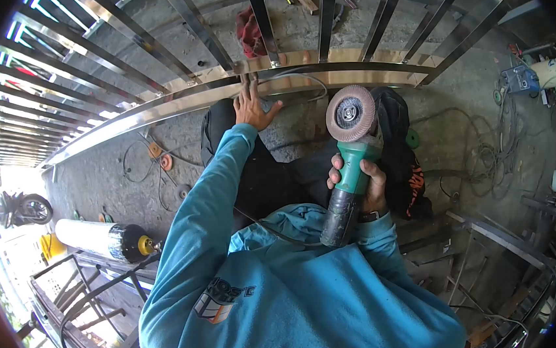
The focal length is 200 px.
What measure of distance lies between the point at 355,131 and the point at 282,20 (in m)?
0.764

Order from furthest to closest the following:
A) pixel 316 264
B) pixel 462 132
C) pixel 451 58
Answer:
pixel 462 132
pixel 451 58
pixel 316 264

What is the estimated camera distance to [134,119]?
1487mm

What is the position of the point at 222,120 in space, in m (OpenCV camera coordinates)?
(-0.159, -0.152, 0.552)

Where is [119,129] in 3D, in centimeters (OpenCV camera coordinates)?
(-155.4, -43.4, 148.5)

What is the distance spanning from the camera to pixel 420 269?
0.761 metres

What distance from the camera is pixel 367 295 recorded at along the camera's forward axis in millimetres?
227

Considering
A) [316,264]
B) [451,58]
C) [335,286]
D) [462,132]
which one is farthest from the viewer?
[462,132]

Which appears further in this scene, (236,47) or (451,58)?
(236,47)

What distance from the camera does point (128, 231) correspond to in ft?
2.582

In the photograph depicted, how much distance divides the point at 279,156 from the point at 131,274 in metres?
0.877

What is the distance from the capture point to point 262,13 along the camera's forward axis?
72.5 cm

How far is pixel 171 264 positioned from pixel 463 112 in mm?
1208

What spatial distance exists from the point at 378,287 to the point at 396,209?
0.533 metres

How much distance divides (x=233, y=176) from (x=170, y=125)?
0.616 metres

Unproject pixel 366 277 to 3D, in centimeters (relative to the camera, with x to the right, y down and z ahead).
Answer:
(13.9, 16.3, 26.5)

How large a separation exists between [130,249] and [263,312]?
0.964 meters

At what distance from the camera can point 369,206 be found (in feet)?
1.182

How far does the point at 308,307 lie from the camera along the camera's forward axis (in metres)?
0.228

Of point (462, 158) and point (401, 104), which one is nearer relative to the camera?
point (401, 104)

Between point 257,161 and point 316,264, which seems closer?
point 316,264

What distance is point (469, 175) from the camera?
0.649 metres

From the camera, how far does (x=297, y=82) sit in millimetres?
703
